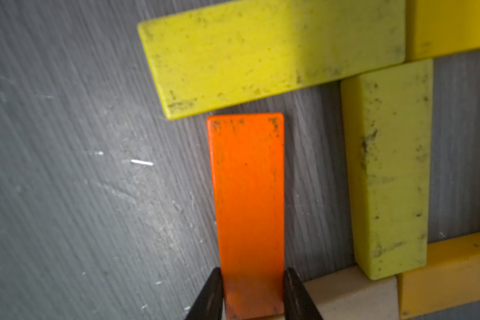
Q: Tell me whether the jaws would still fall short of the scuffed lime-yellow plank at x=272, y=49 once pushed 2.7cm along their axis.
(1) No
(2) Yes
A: 1
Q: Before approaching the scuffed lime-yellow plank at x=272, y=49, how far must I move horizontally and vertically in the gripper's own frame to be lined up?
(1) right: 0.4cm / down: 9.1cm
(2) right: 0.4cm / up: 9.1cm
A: 2
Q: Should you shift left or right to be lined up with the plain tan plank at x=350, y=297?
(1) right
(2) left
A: 1
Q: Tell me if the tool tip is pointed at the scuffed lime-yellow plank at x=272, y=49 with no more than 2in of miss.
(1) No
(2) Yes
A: 1
